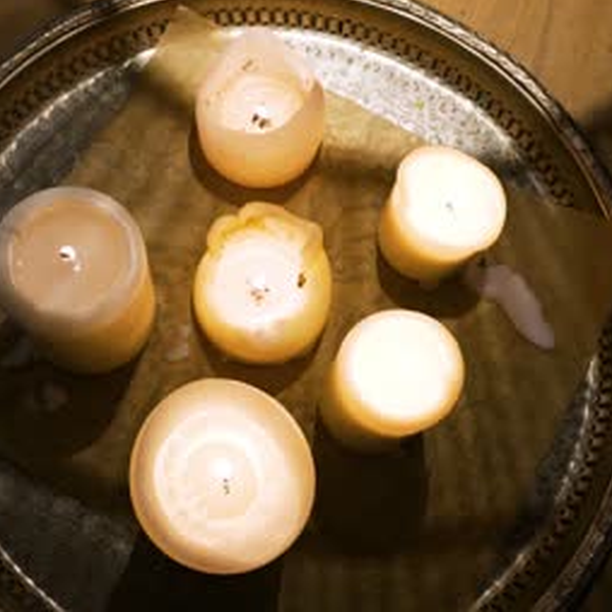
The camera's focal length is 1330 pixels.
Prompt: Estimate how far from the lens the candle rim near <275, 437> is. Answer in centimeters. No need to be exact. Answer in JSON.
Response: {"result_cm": 52}

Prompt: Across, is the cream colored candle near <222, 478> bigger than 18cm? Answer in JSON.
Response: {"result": false}

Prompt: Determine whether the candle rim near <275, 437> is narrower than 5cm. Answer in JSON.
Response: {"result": false}

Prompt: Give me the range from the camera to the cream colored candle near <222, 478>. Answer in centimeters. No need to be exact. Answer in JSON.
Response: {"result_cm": 52}

